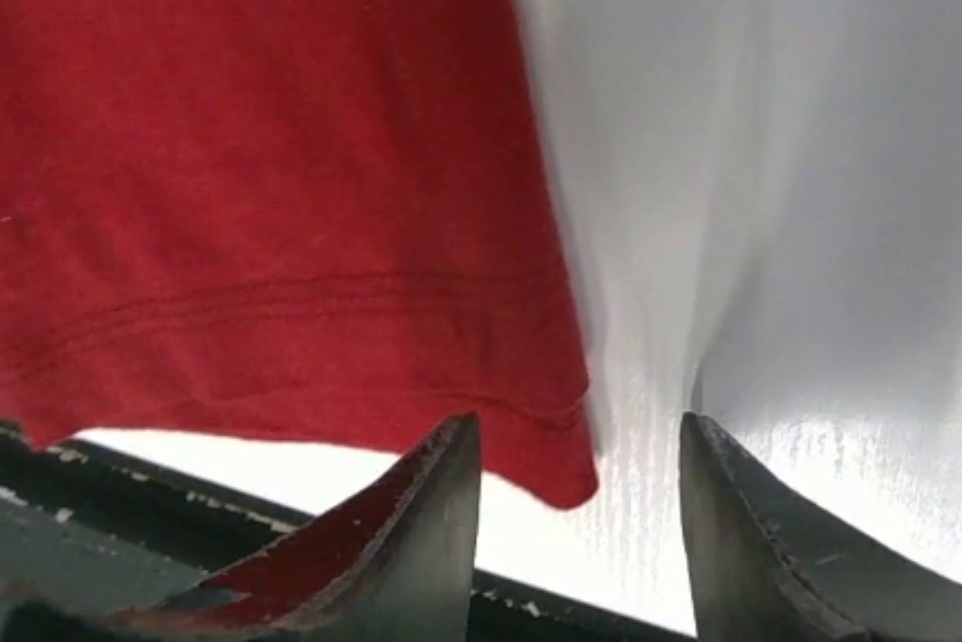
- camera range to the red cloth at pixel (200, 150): 17 centimetres
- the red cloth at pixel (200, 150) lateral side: left
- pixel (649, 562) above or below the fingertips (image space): below
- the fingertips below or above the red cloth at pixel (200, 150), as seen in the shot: below
